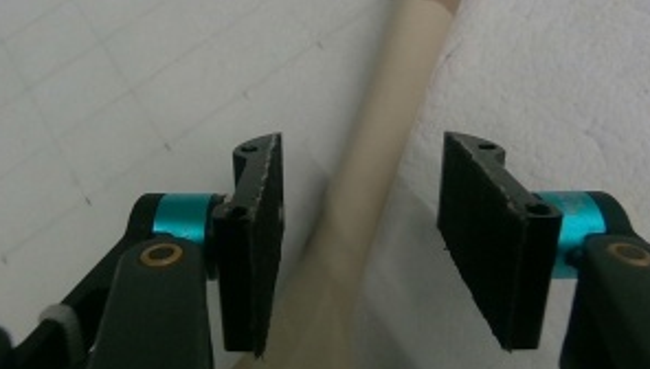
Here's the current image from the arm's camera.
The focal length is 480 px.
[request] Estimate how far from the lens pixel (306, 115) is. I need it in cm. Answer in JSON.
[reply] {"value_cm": 11.9}
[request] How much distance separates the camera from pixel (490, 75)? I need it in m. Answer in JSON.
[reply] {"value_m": 0.118}
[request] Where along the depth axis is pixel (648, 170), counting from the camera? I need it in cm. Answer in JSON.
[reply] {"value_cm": 10.8}
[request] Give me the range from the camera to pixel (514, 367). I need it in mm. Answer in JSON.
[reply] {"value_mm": 99}
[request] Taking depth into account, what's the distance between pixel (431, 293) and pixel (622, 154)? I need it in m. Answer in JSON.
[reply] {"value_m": 0.054}
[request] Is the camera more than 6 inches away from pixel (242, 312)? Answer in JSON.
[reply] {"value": false}
